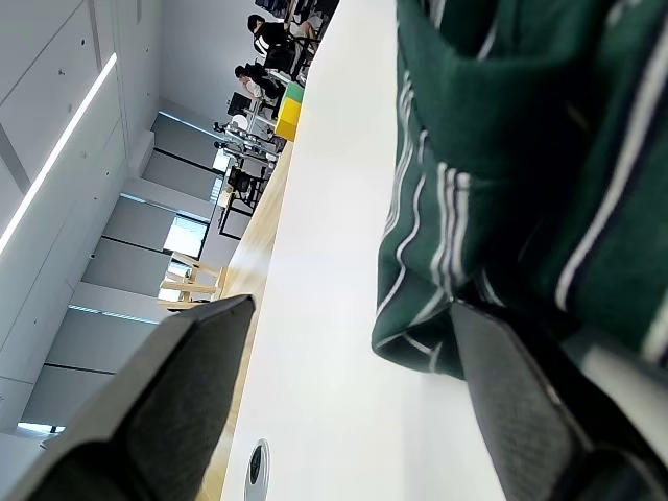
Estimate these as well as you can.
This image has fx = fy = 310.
Is point (646, 177) further away from the camera than point (612, 342)?
No.
From where this photo was taken, how far away is point (654, 330) in m? Roughly is fine. Digits only.
0.06
What's the distance to point (430, 263) from the camera position in m? Roughly is fine. Digits only.
0.09
Point (580, 287) — depth in m? Roughly is fine. Digits only.
0.06
i need the depth for point (516, 334)
Use m. Roughly is fine. Digits only.
0.06
I want to know how far point (192, 401) is from point (580, 287). Use m. Roughly is fine. Digits only.
0.08
